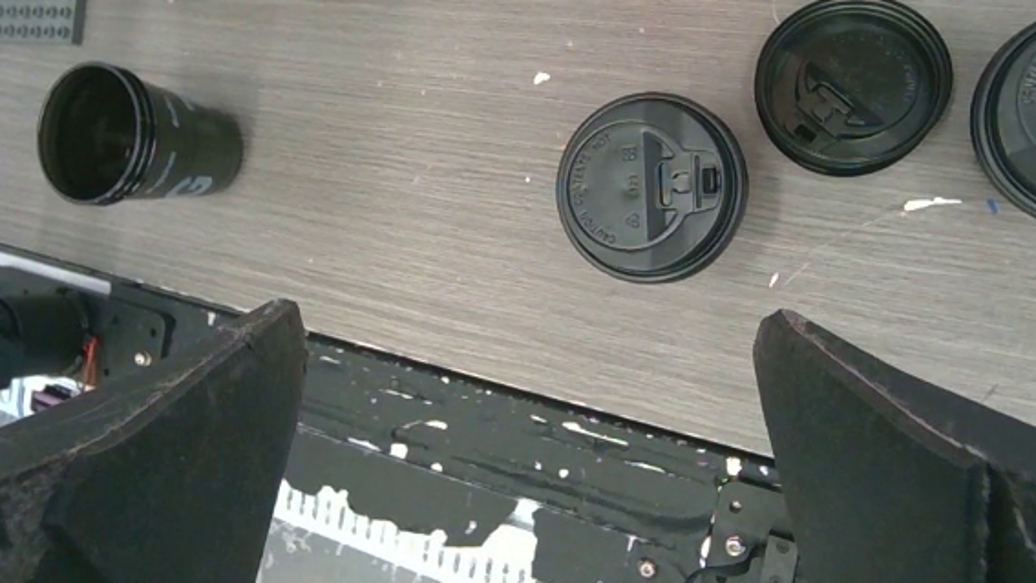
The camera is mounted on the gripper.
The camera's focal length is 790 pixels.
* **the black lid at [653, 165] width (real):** 3.4 inches.
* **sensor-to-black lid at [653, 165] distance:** 14.2 inches.
